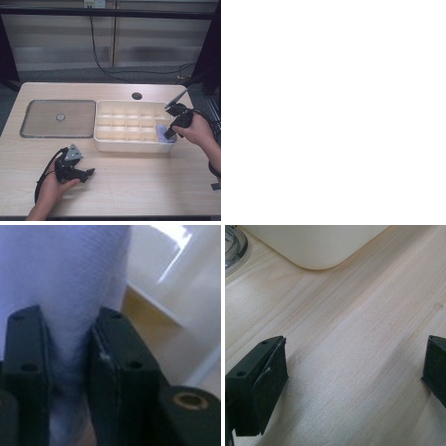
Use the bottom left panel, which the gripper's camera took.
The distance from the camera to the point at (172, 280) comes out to 16.6 cm.
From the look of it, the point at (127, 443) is 7.9 cm from the camera.
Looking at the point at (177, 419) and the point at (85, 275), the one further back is the point at (85, 275).
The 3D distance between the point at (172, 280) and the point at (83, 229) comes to 8.2 cm.
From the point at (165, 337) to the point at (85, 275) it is 4.8 cm.
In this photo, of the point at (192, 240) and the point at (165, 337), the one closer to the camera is the point at (165, 337).
